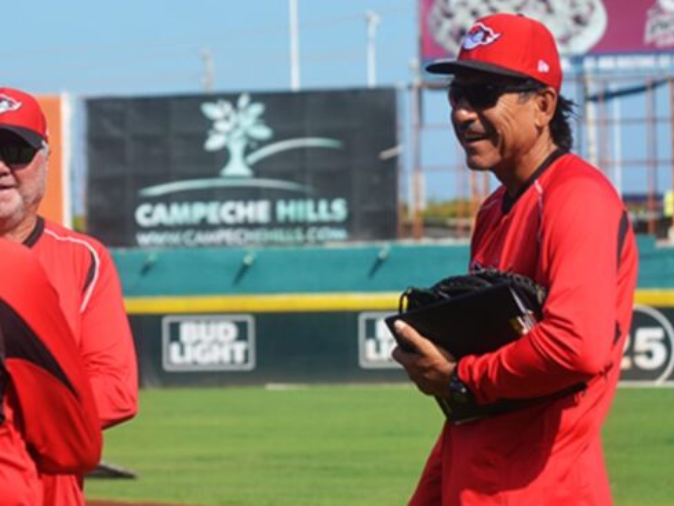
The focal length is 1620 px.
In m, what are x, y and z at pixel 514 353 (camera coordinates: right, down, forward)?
(0.43, 0.24, 3.95)

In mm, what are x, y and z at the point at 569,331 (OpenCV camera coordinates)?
(552, 186, 3862)

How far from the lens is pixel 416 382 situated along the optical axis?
4220 mm

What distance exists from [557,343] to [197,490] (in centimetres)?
815

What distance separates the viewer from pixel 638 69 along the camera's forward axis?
31127mm

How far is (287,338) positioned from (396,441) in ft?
24.0

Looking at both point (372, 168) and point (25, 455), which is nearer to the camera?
point (25, 455)

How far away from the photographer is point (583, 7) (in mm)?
30608

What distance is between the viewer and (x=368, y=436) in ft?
49.9

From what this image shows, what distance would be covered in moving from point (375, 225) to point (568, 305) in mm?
22844

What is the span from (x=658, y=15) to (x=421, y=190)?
592cm

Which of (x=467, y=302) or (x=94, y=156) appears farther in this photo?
(x=94, y=156)

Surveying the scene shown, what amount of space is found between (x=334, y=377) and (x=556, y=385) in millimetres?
17835

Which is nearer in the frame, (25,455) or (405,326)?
(25,455)

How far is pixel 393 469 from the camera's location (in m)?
12.7

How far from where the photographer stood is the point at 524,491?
408cm

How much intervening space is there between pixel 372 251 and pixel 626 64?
362 inches

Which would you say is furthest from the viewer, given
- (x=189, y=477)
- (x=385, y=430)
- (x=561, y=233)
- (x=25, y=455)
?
(x=385, y=430)

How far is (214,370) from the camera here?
22.0 meters

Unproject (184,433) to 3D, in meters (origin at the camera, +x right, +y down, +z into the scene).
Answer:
(-1.50, 1.77, 15.75)

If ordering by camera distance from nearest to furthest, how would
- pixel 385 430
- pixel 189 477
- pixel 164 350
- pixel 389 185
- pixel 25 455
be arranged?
1. pixel 25 455
2. pixel 189 477
3. pixel 385 430
4. pixel 164 350
5. pixel 389 185

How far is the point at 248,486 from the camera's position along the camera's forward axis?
11.9 metres

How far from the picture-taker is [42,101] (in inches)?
1062
